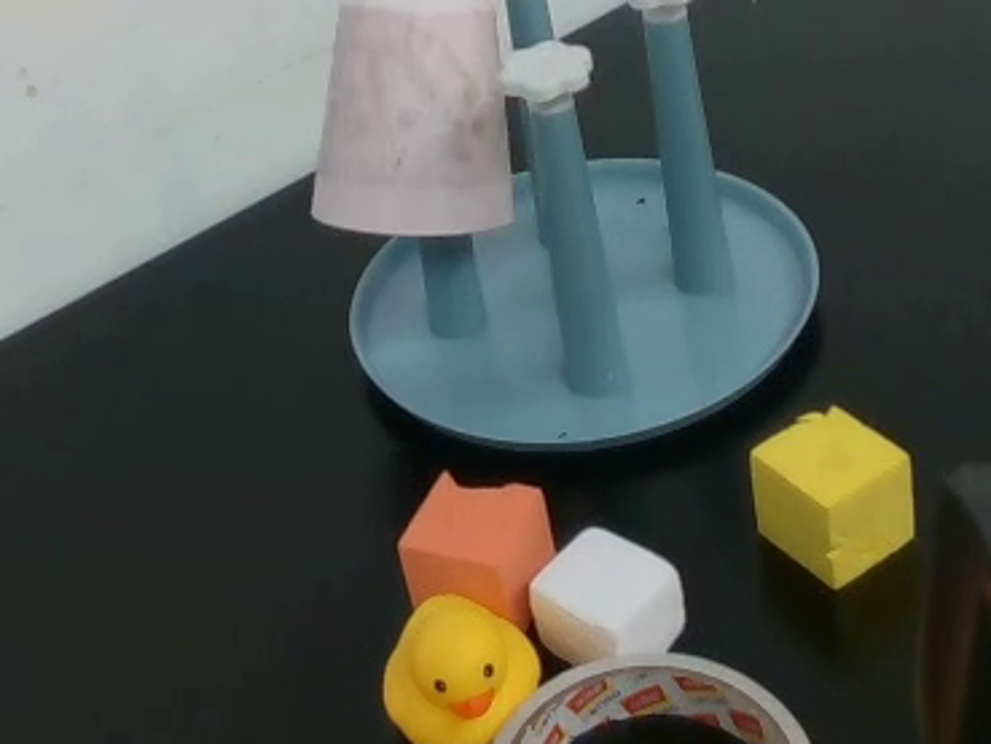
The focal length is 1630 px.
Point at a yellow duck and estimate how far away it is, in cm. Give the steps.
Pixel: (463, 667)
Endpoints: (406, 738), (500, 618)
Apparent span = √((500 - 406)² + (738 - 618)²) = 152 px
True span ≈ 4.4 cm
Distance from the camera = focal length × true span / apparent span = 1630 × 4.4 / 152 = 47.2 cm
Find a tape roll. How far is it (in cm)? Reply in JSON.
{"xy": [619, 688], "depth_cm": 48.1}
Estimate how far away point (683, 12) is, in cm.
60.3
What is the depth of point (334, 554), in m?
0.58
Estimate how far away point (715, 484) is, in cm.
56.8
